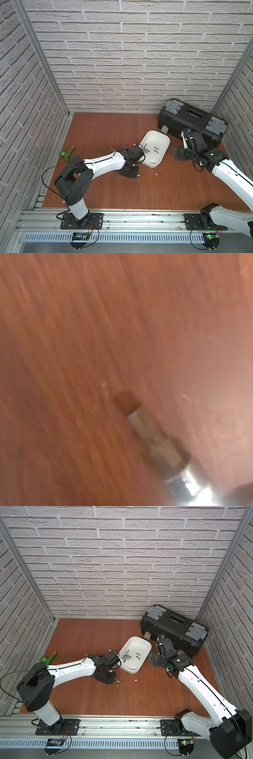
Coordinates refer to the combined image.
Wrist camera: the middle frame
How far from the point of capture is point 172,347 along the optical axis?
0.082 metres

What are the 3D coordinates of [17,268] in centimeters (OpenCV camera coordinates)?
(-2.5, -2.4, 7.8)

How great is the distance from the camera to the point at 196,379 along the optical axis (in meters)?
0.084

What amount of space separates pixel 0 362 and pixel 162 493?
2.22 inches

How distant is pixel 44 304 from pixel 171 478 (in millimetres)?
55

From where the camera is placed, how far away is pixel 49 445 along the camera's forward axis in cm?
8.9

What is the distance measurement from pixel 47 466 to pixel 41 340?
0.033m

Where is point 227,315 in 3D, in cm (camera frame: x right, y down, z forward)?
(2.6, -1.5, 8.0)

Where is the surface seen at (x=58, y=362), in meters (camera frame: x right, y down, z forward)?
(-0.017, -0.004, 0.083)

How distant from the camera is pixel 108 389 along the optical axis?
0.085m

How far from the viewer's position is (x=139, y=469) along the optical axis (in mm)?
90

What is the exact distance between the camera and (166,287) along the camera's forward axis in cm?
7.8

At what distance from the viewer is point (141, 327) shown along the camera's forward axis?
8.1cm

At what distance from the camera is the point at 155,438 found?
0.088m

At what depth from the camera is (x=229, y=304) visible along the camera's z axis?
0.259ft

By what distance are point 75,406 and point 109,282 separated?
3.1 cm

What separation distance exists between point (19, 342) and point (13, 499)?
0.043m
